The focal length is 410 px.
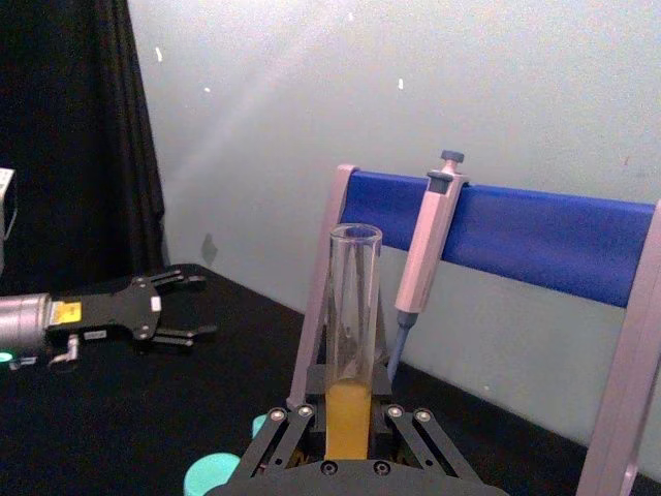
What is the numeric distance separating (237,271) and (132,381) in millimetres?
343

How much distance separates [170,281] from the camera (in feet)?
1.476

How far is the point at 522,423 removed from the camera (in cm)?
44.1

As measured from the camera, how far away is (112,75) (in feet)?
2.893

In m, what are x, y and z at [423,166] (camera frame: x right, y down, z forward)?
(0.114, -0.096, 0.481)

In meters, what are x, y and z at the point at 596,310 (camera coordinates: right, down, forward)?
(0.255, 0.059, 0.383)

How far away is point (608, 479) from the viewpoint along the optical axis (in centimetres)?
25.7

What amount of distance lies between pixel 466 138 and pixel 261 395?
1.228ft

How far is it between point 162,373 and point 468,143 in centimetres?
46.4

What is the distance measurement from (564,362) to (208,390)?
0.398 meters

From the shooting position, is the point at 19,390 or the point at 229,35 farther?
the point at 229,35

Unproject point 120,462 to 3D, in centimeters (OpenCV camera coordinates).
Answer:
(-19.7, 20.3, 38.2)

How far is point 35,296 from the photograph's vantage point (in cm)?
37.1

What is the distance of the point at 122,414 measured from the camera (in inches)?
17.52

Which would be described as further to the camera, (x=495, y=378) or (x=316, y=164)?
(x=316, y=164)

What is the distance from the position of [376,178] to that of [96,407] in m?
0.401

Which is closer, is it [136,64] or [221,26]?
[221,26]

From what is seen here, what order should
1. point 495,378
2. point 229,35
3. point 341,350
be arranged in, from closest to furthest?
point 341,350
point 495,378
point 229,35

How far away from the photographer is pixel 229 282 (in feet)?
2.704

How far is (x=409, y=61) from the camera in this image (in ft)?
1.530

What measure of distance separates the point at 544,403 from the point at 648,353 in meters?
0.220

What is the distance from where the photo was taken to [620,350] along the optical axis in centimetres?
25.3

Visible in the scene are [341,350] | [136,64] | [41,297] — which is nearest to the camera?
[341,350]
